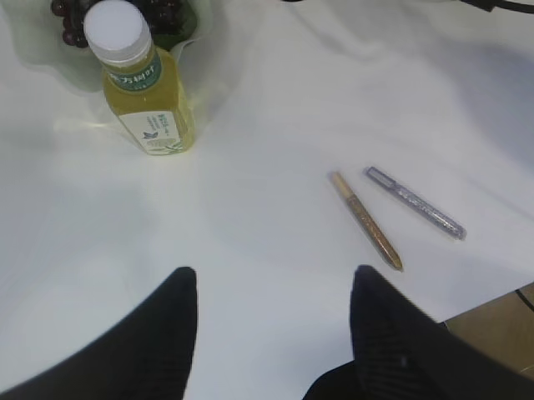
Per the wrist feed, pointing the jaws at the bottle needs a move up.
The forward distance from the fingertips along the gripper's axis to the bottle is 0.221 metres.
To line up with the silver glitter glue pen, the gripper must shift right.
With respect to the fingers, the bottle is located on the left.
